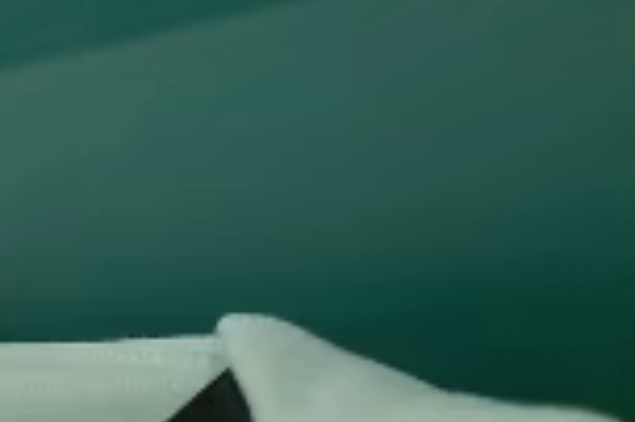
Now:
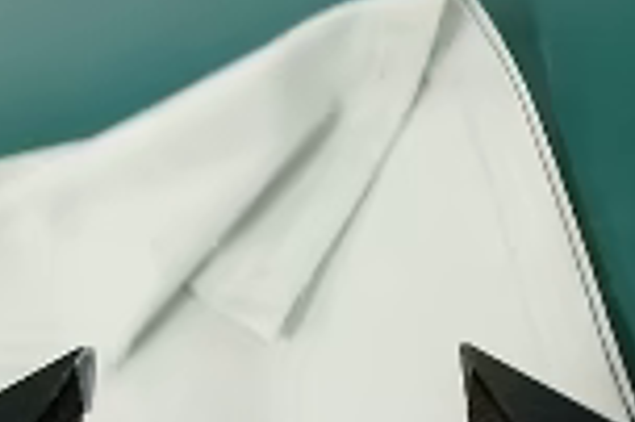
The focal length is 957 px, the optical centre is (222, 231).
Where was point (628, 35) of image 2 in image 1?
out of view
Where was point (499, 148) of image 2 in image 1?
out of view
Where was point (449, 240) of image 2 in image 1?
out of view
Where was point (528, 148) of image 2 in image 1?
out of view
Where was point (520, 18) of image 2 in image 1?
out of view
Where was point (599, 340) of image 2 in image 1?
out of view
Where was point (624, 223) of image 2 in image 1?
out of view
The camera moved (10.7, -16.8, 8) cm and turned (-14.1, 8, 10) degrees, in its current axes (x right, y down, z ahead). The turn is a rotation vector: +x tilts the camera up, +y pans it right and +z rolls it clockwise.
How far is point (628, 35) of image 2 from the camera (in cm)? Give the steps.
In image 1: out of view, so can't triangulate
Estimated depth ≈ 33.9 cm
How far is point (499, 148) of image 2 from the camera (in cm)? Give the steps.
In image 1: out of view, so can't triangulate
Estimated depth ≈ 34.3 cm
